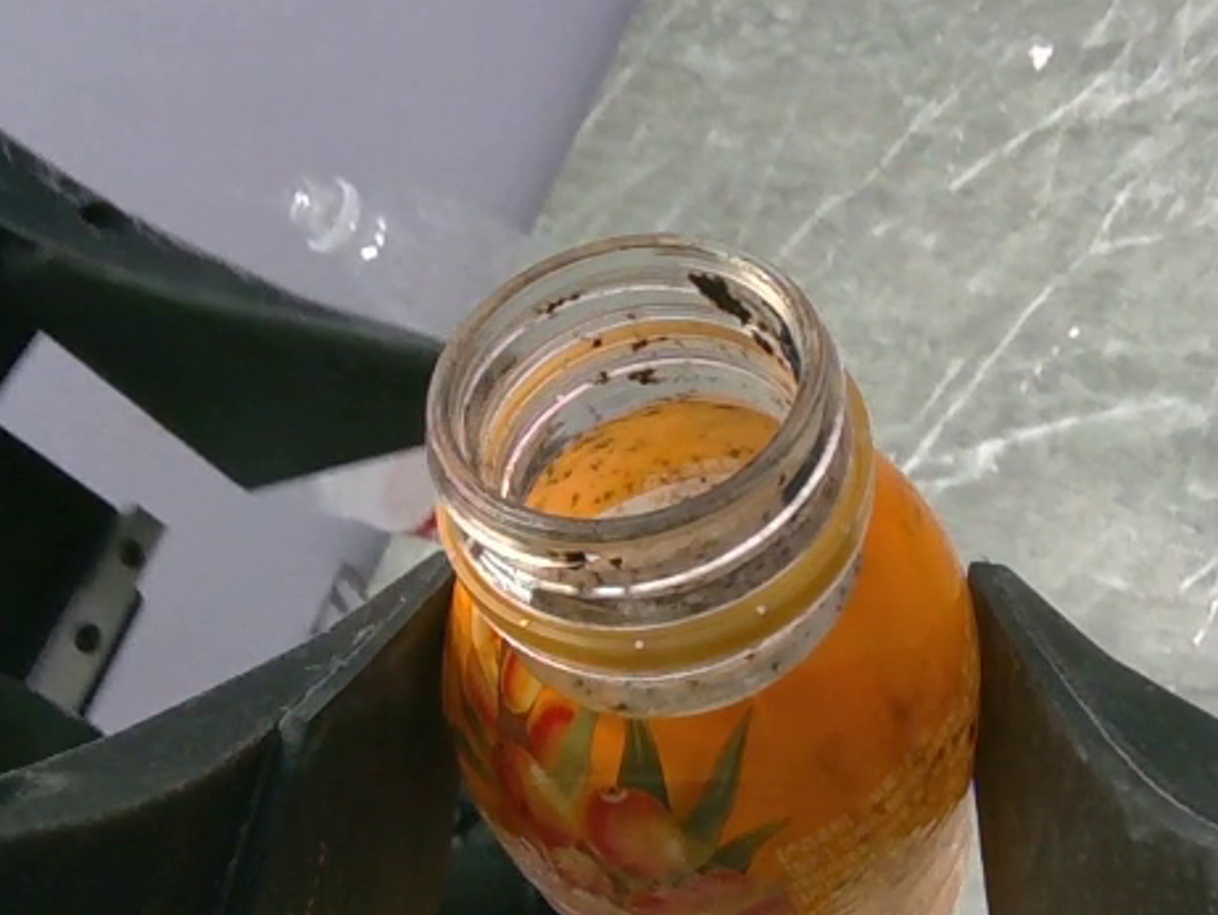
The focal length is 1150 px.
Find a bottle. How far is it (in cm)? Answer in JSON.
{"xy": [713, 655], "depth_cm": 10.0}
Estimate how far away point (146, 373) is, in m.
0.218
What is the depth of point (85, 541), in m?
0.229
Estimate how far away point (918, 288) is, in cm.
51.9
